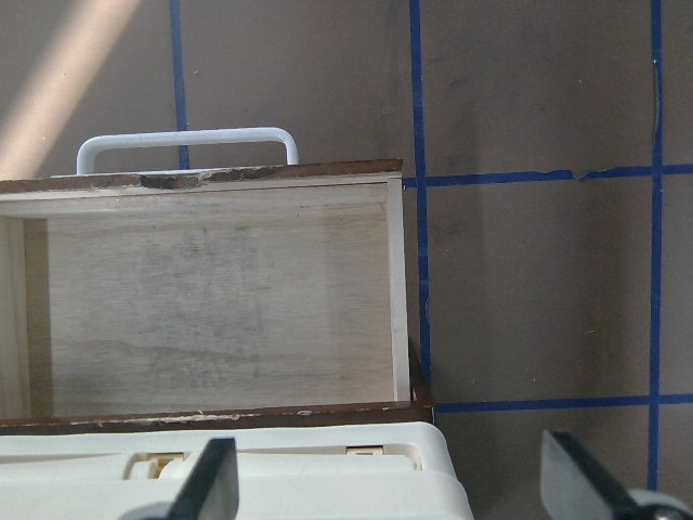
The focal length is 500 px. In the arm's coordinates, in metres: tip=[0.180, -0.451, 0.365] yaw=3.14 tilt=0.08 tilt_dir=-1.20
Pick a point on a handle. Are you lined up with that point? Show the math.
Handle: pixel (92, 146)
Going straight down, the gripper lands at: (375, 324)
Gap right in the image ≈ -0.208 m
Gap up in the image ≈ 0.143 m
Image right, in the arm's axes = (cos(yaw), sin(yaw)) = (cos(3.14), sin(3.14)) = (-1.000, 0.002)
Image up, in the arm's axes = (-sin(yaw), cos(yaw)) = (-0.002, -1.000)
Move = gap right · image right + gap up · image up = -0.208 · (-1.000, 0.002) + 0.143 · (-0.002, -1.000) = (0.208, -0.143) m
New position = tip + move = (0.180, -0.451) + (0.208, -0.143) = (0.388, -0.594) m
Distance to move = √(0.208² + (-0.143)²) = 0.252 m
Lined up (within 0.02 m)? 0.252 ≥ 0.02, so no
